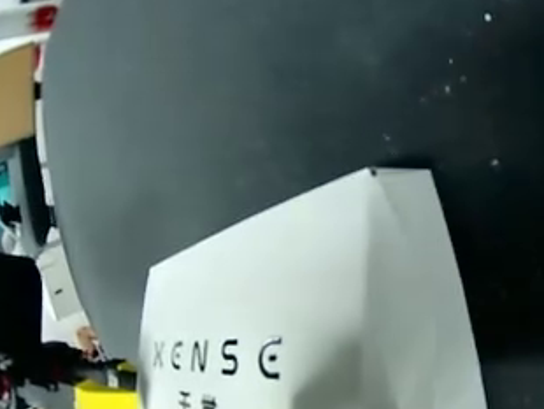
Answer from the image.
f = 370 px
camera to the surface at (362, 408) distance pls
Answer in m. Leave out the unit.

0.086

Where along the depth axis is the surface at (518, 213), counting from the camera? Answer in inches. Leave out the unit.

4.5

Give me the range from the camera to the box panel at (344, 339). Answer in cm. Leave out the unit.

9.8

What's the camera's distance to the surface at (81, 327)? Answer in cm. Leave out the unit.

252.5

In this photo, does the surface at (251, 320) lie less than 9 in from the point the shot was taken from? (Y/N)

Y

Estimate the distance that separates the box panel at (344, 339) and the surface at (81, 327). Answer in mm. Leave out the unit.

3007

